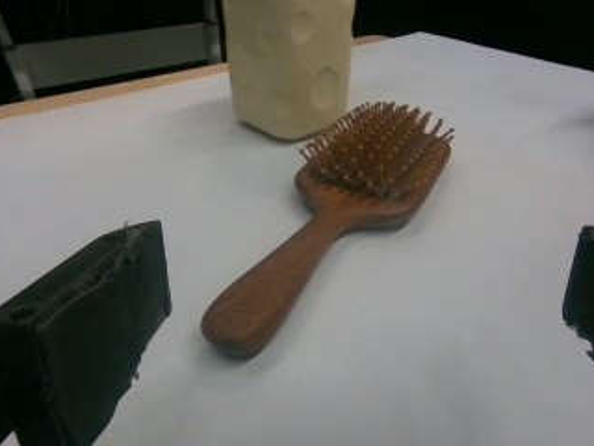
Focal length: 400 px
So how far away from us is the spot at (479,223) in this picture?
It's about 0.25 m away.
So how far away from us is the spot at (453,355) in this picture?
It's about 0.17 m away.
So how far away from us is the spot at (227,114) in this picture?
It's about 0.38 m away.
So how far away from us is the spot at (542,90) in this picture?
It's about 0.46 m away.
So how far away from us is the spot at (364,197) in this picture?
It's about 0.24 m away.
